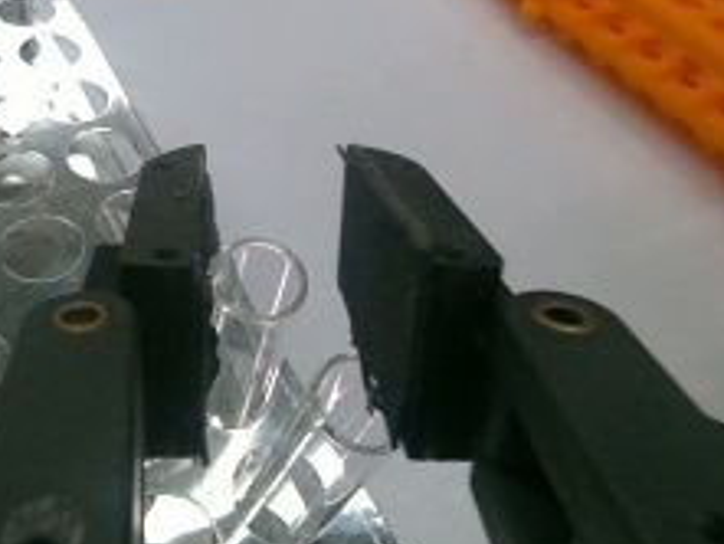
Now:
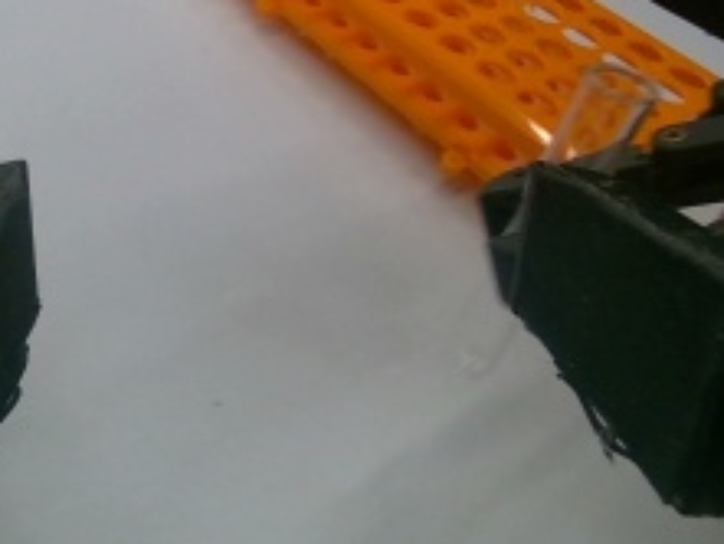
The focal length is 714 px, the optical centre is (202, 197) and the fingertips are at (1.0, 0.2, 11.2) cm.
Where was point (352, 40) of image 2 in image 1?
[630, 48]
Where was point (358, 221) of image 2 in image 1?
[649, 239]
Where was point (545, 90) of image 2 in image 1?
out of view
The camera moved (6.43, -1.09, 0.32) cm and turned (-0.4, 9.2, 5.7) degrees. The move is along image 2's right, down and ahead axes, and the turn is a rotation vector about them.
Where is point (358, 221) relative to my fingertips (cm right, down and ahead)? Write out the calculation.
Match in image 1: (649, 239)
Lens distortion: small
Without the rotation = (649, 239) rotated by (0.4, -9.2, -5.7) degrees = (504, 195)
Shift in x = 504 - 358 = 146 px
Pixels from centre = 504 - 202 = 302 px
Depth = (focal length * move right - pixels from centre * move ahead) / shift = (714 * 6.43 - 302 * 0.32) / 146 = (4591.02 - 96.64) / 146 = 4494.38 / 146 = 30.8 cm
Right of the camera = (x - centre x) * depth / focal length = (358 - 202) * 30.8 / 714 = 6.7 cm
Down from the camera = (y - centre y) * depth / focal length = (221 - 197) * 30.8 / 714 = 1.0 cm
From the fingertips = (right, down, depth) - fingertips = (6.7, 1.0, 30.8) - (1.0, 0.2, 11.2) = (5.7, 0.8, 19.6) cm
Between the fingers? no
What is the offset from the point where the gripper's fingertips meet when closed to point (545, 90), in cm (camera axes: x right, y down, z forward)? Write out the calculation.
Match in image 1: out of view, so can't triangulate
Depth ~ 30.2 cm
Right of the camera = (x - centre x) * depth / focal length = (545 - 202) * 30.2 / 714 = 14.5 cm
Down from the camera = (y - centre y) * depth / focal length = (90 - 197) * 30.2 / 714 = -4.5 cm
From the fingertips = (right, down, depth) - fingertips = (14.5, -4.5, 30.2) - (1.0, 0.2, 11.2) = (13.5, -4.7, 19.0) cm
Between the fingers? no
